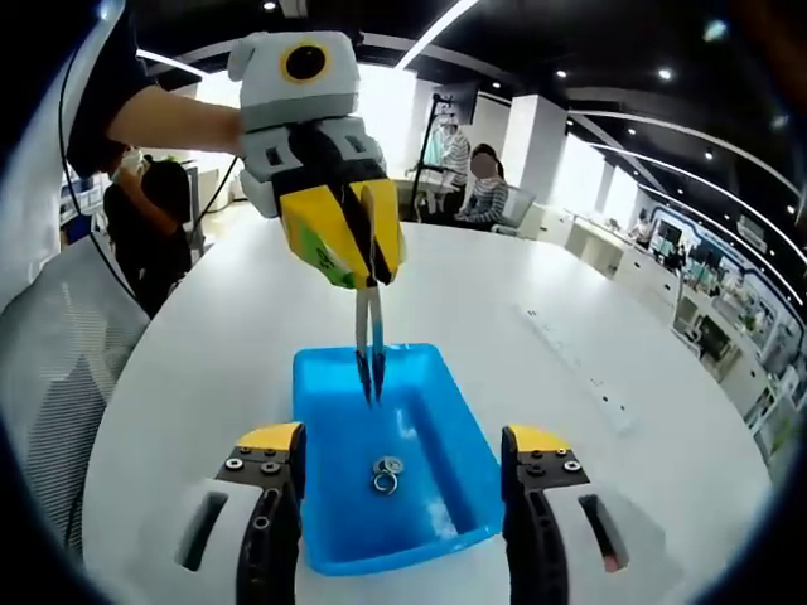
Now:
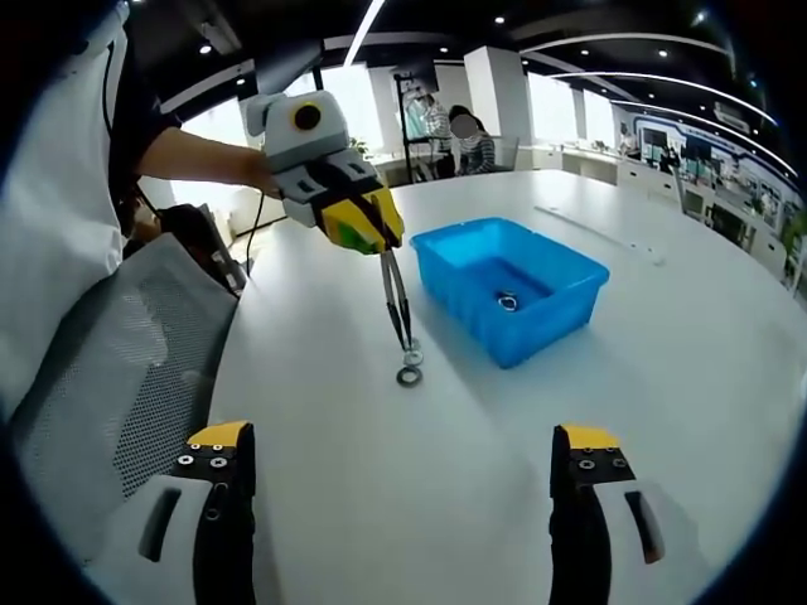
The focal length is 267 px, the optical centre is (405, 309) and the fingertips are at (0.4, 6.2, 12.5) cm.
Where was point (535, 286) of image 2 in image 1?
[436, 465]
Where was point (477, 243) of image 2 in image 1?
[395, 371]
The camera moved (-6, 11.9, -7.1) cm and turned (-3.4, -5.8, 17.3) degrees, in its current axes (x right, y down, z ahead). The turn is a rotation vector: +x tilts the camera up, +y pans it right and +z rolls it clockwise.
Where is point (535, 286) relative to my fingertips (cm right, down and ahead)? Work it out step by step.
Same point in image 1: (436, 465)
Lens distortion: too large to triangulate
Depth ≈ 25.7 cm
Right of the camera ≈ 13.6 cm
Down from the camera ≈ -2.4 cm
Offset = (right, down, depth) - fingertips = (13.6, -2.4, 25.7) - (0.4, 6.2, 12.5) = (13.2, -8.6, 13.2) cm
Would closing now pinch that exact spot? no
